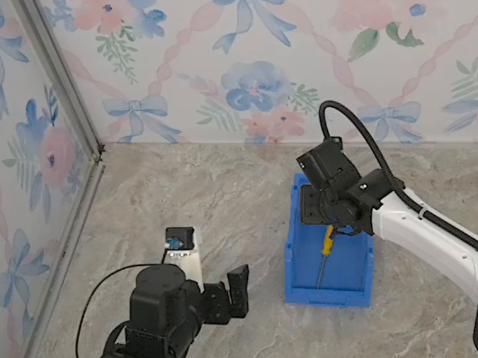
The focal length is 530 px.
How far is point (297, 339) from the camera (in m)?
0.94
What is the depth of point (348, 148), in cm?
122.5
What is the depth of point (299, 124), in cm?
121.7
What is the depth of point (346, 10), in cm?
100.0
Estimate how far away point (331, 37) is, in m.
1.04
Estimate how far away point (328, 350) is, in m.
0.92
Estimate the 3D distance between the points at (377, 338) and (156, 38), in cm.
71.6
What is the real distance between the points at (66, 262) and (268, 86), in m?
0.55
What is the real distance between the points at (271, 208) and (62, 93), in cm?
49.4
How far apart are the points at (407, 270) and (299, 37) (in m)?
0.50
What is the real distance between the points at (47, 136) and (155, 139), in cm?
24.1
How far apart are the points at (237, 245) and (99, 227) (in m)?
0.29
